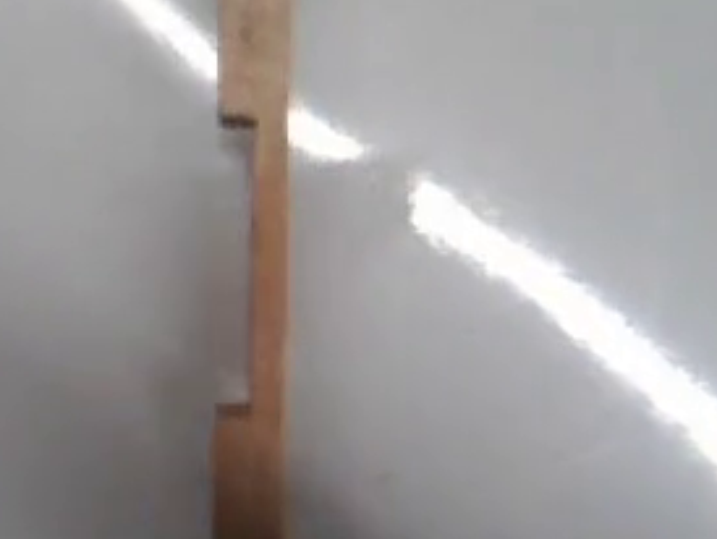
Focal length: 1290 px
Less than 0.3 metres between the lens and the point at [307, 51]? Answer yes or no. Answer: Yes.
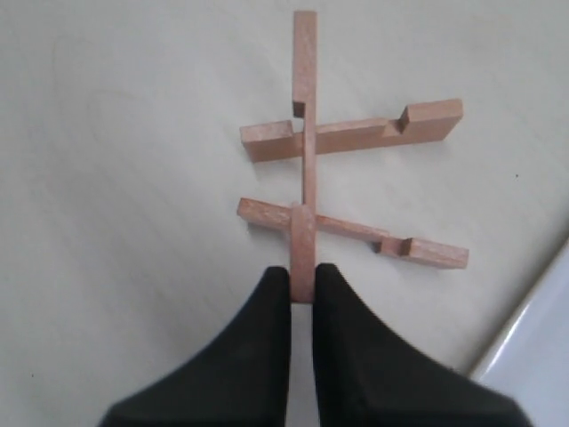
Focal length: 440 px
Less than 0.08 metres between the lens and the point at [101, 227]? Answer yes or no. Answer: No.
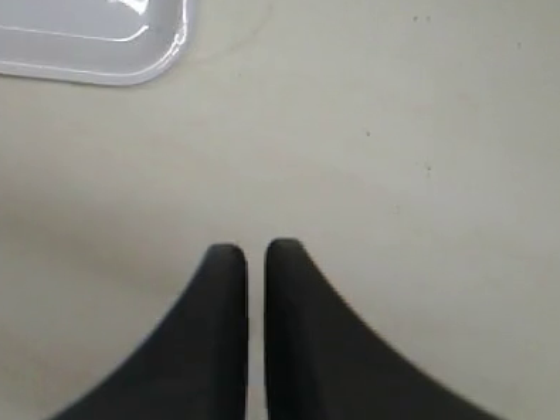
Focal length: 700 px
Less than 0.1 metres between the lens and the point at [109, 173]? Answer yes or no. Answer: No.
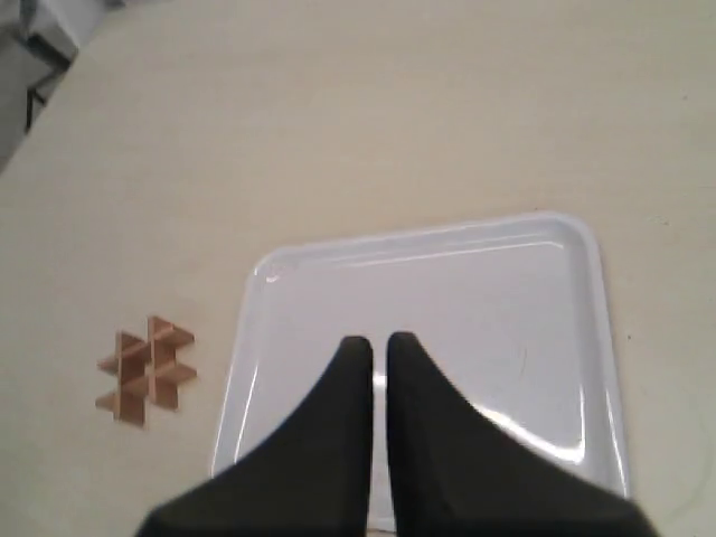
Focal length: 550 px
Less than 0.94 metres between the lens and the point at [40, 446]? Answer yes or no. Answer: Yes.
